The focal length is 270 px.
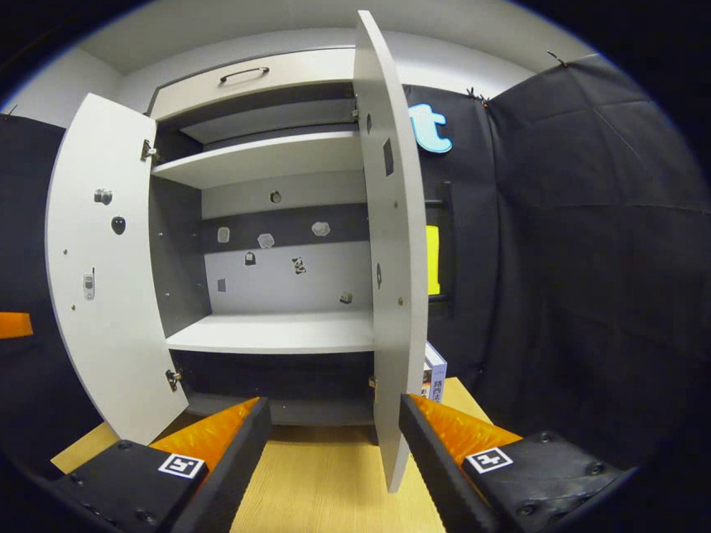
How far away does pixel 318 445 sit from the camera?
49.4 centimetres

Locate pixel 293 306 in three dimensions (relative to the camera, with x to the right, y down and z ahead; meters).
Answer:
(-0.170, 0.125, 0.708)

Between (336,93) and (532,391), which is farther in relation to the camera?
(532,391)

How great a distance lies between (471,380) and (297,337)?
85.6cm

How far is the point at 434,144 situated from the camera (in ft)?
2.898

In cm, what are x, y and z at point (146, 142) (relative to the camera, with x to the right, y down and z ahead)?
(-45.7, -33.4, 39.3)

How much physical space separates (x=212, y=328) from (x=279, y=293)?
220 millimetres

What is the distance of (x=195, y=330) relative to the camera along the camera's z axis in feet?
1.745

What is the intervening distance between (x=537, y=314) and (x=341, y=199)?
81.2 centimetres

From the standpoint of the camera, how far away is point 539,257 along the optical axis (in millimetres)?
789

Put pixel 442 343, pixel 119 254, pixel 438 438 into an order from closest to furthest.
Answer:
pixel 438 438 → pixel 119 254 → pixel 442 343

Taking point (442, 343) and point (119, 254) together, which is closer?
point (119, 254)

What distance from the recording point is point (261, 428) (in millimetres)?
113

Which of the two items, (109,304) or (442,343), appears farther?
(442,343)

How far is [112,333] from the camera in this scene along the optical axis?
0.995 ft

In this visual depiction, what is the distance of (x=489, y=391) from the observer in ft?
2.936

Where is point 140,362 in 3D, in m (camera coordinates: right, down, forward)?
(-0.422, 0.210, 0.360)

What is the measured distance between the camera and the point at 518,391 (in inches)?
30.70

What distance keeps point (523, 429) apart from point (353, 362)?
790 millimetres

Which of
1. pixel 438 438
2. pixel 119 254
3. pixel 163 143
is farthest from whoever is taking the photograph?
pixel 163 143

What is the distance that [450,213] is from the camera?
84.6 cm

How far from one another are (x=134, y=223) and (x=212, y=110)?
35.9 cm

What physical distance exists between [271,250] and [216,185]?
0.280 metres
